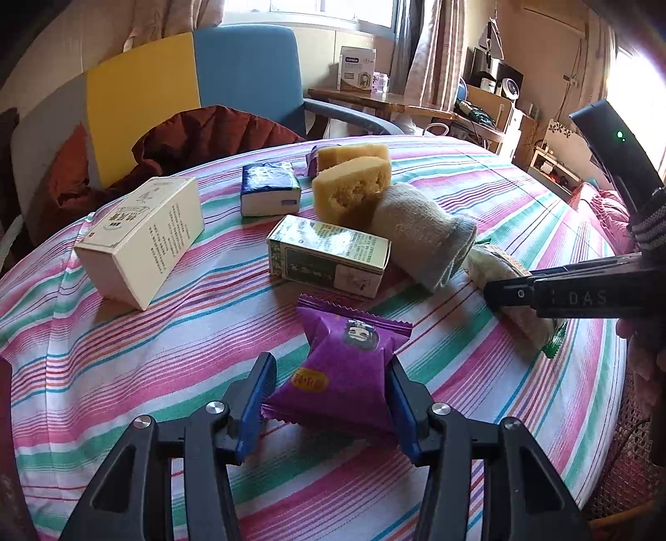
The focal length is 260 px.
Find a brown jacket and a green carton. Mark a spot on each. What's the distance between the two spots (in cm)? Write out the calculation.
Brown jacket: at (208, 137), depth ≈ 39.3 cm
Green carton: at (329, 258), depth ≈ 14.5 cm
Gap in the image plane ≈ 36.2 cm
Depth gap = 39.3 - 14.5 = 24.8 cm
Straight-line distance = sqrt(gap in the image plane^2 + depth gap^2) = sqrt(36.2^2 + 24.8^2) = 43.9 cm
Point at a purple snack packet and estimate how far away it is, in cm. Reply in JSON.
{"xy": [346, 366], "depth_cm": 9.3}
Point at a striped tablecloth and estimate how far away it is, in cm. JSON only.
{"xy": [125, 375], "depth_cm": 10.7}
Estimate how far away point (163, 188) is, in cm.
15.0
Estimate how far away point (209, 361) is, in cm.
12.2
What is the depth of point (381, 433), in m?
0.090
